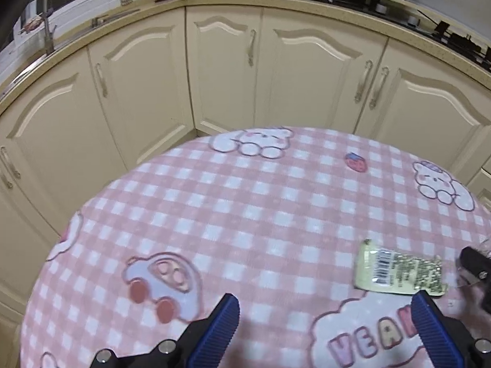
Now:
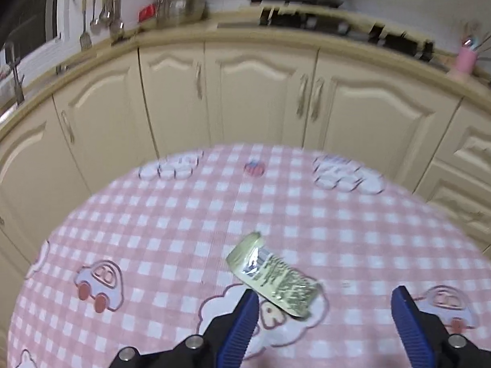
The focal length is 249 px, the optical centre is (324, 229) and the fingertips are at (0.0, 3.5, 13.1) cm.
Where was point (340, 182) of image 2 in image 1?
[440, 193]
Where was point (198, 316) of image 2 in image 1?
[310, 335]
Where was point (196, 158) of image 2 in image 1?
[284, 136]
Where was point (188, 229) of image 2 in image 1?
[288, 227]
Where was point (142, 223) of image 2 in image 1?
[222, 209]
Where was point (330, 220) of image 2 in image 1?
[436, 235]
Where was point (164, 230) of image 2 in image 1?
[255, 223]
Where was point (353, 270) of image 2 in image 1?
[457, 290]
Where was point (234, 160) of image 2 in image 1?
[331, 149]
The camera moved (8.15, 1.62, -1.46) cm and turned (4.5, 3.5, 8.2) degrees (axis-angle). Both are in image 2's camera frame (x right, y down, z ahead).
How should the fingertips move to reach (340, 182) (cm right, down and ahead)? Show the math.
Match in image 1: (440, 193)
Lens distortion: too large to triangulate
Estimated depth ≈ 25.7 cm
Right of the camera ≈ 1.7 cm
Down from the camera ≈ -5.0 cm
From the fingertips = (right, down, depth) - fingertips = (1.7, -5.0, 25.7) - (0.0, 3.5, 13.1) = (1.7, -8.5, 12.6) cm
Between the fingers? no
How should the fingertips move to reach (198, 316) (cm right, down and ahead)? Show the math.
Match in image 1: (310, 335)
Lens distortion: too large to triangulate
Estimated depth ≈ 15.0 cm
Right of the camera ≈ -8.7 cm
Down from the camera ≈ 6.1 cm
From the fingertips = (right, down, depth) - fingertips = (-8.7, 6.1, 15.0) - (0.0, 3.5, 13.1) = (-8.7, 2.6, 1.9) cm
Between the fingers? no
